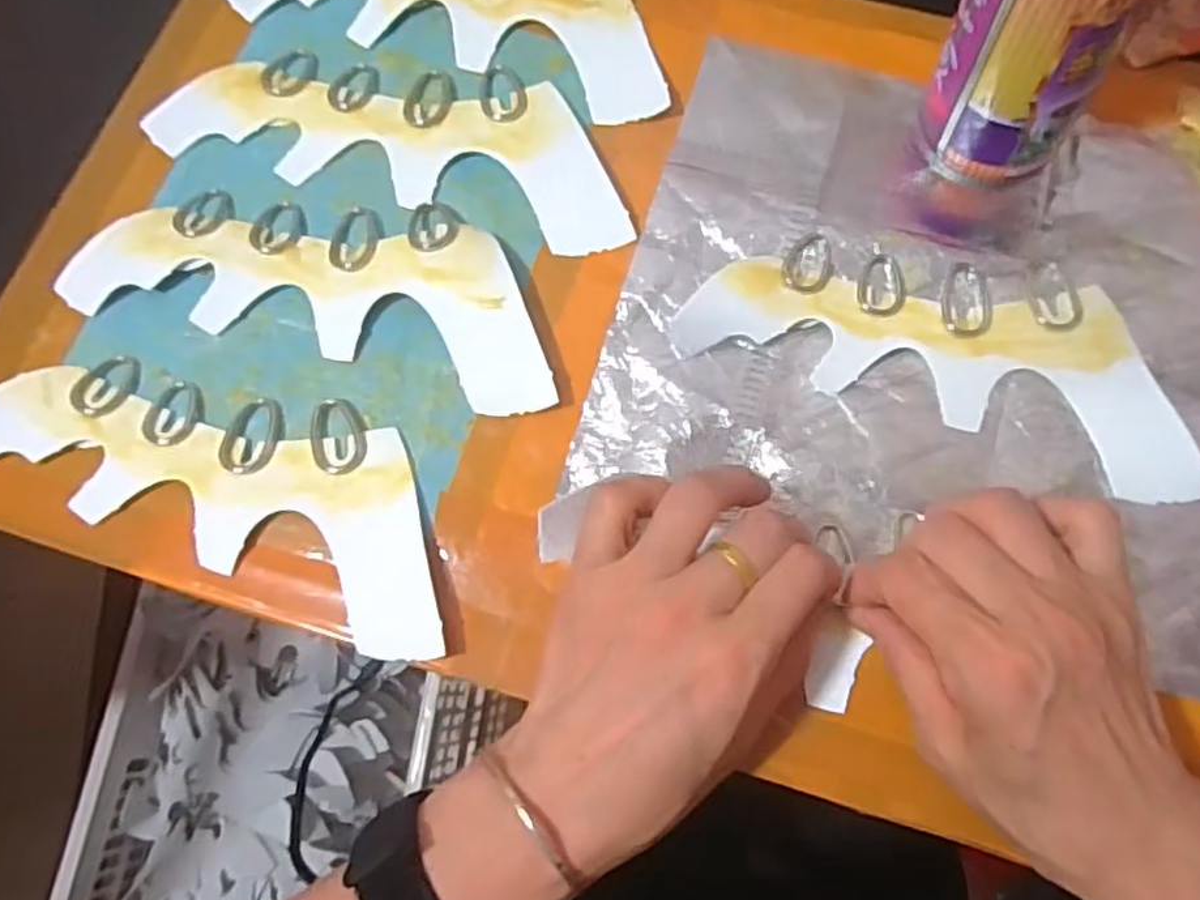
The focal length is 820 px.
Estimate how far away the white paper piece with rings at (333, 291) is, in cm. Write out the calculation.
Edge pixels: (61, 272), (559, 394)
Physical size ≈ 21.7 cm
Size in pixels = √((559 - 61)² + (394 - 272)²) = 513 px
Depth = focal length · physical size / size in pixels = 820 · 21.7 / 513 = 34.7 cm
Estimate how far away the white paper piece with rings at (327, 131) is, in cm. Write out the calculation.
Edge pixels: (151, 111), (635, 235)
Physical size ≈ 22.6 cm
Size in pixels = √((635 - 151)² + (235 - 111)²) = 500 px
Depth = focal length · physical size / size in pixels = 820 · 22.6 / 500 = 37.1 cm
